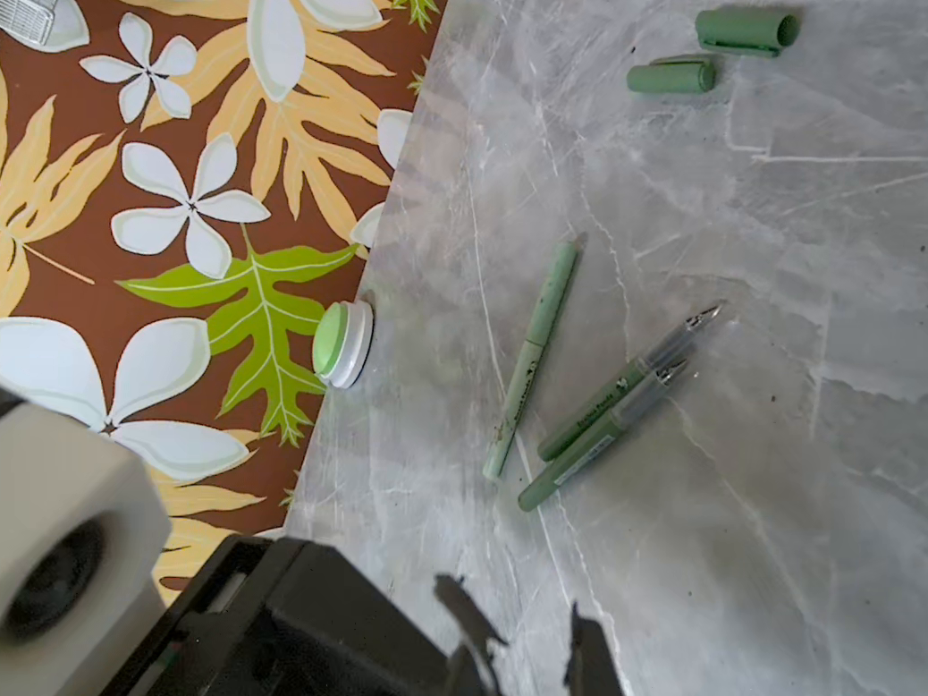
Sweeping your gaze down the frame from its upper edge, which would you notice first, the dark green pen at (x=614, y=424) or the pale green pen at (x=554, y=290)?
The pale green pen.
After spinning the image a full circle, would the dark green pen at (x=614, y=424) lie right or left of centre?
Right.
